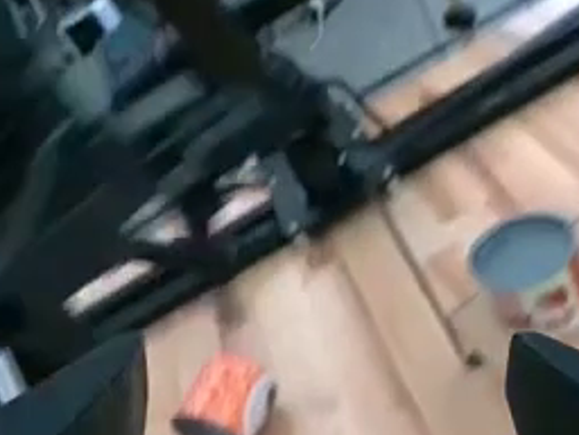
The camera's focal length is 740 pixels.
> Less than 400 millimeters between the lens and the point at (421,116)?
No.
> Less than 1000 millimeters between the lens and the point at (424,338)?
Yes.
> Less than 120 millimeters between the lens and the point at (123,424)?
Yes.
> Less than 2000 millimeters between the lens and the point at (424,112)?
Yes.
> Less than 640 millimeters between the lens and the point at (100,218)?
Yes.
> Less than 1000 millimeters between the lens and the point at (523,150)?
Yes.
